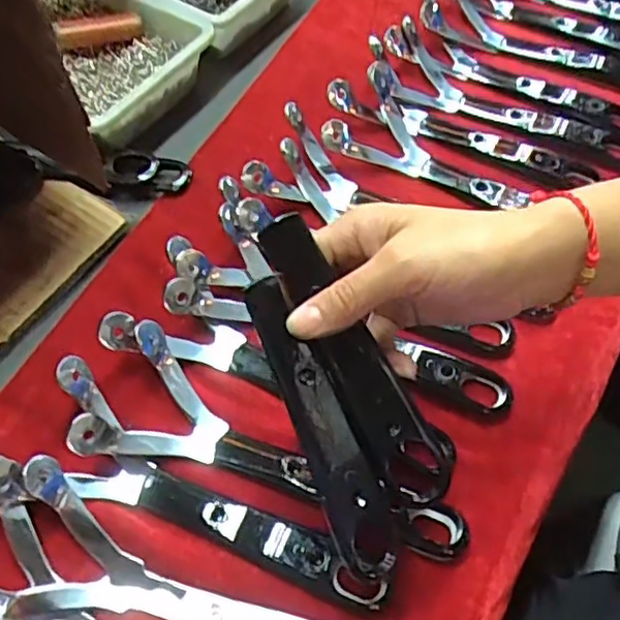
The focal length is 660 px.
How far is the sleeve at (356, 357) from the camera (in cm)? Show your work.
Opposite edges: (263, 229), (442, 496)
Physical size ≈ 14.9 cm
Size in pixels = √((442 − 263)² + (496 − 229)²) = 321 px
Depth = focal length × physical size ÷ size in pixels = 660 × 14.9 ÷ 321 = 30.6 cm
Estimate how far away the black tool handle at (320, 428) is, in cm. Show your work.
Opposite edges: (270, 276), (383, 576)
Physical size ≈ 14.4 cm
Size in pixels = √((383 − 270)² + (576 − 276)²) = 321 px
Depth = focal length × physical size ÷ size in pixels = 660 × 14.4 ÷ 321 = 29.6 cm
